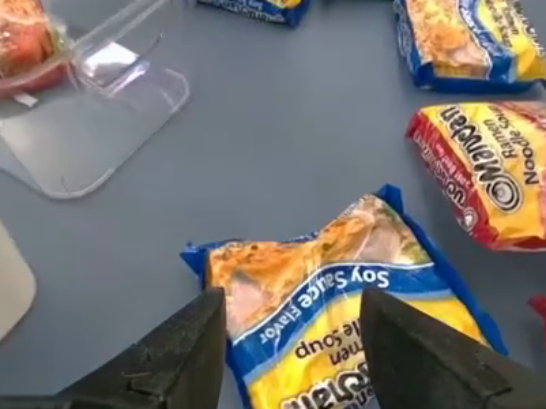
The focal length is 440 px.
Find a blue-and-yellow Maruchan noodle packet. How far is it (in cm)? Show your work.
Location: (470, 47)
Opposite edges: (399, 37), (537, 37)
Size in pixels = 537 − 399 = 138 px
True size ≈ 10.4 cm
Distance = focal length × true size ÷ size in pixels = 440 × 10.4 ÷ 138 = 33.2 cm
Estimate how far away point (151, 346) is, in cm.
7.3
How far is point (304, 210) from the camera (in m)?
0.286
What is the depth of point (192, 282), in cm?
25.9
